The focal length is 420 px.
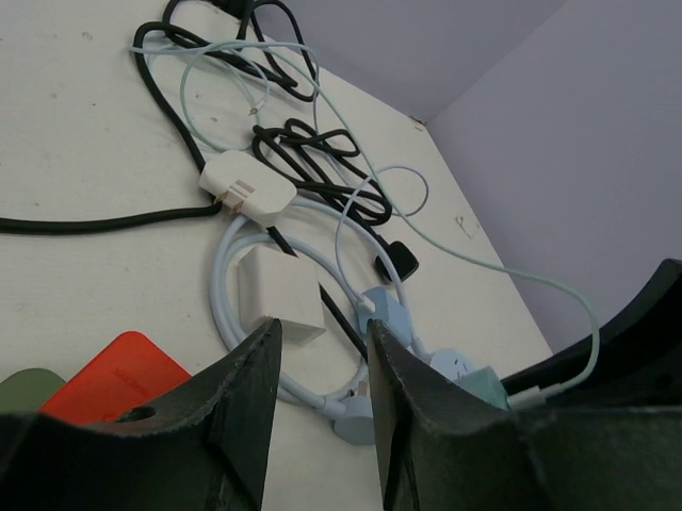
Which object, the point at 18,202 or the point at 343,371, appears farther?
the point at 343,371

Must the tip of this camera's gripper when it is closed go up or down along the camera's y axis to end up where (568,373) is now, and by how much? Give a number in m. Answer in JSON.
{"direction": "down", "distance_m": 0.033}

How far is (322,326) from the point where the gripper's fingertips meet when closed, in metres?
0.140

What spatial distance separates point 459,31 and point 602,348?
65.1 cm

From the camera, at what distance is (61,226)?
0.720 ft

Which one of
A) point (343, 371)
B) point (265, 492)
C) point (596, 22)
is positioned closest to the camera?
point (265, 492)

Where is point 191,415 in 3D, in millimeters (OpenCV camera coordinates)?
(-27, 27, 72)

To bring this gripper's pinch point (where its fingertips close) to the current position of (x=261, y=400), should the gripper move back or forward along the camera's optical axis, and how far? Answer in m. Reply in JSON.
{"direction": "back", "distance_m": 0.038}

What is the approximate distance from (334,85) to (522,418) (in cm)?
64.2

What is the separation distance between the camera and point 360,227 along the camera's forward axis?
0.407 m

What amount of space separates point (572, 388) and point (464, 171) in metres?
0.694

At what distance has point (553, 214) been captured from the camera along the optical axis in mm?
719

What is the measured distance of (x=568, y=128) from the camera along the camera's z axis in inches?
27.97

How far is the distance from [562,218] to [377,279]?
458mm

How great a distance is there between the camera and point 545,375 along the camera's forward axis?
214 millimetres

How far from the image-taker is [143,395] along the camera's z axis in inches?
4.67

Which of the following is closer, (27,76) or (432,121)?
(27,76)

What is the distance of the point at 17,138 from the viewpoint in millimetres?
234

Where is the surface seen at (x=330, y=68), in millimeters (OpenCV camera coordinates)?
(-27, -306, 665)

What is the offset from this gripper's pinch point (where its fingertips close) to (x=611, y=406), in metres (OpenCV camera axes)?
(0.117, 0.036, 0.021)

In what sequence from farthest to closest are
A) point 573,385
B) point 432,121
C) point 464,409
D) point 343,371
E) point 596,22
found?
point 432,121
point 596,22
point 343,371
point 573,385
point 464,409

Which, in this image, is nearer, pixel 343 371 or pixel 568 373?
pixel 568 373

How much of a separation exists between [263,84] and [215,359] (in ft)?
1.102

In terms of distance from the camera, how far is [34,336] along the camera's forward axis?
0.622 feet

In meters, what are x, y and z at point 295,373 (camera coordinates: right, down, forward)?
(-0.036, 0.078, 0.284)

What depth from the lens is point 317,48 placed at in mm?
623

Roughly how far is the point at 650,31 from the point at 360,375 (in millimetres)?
713
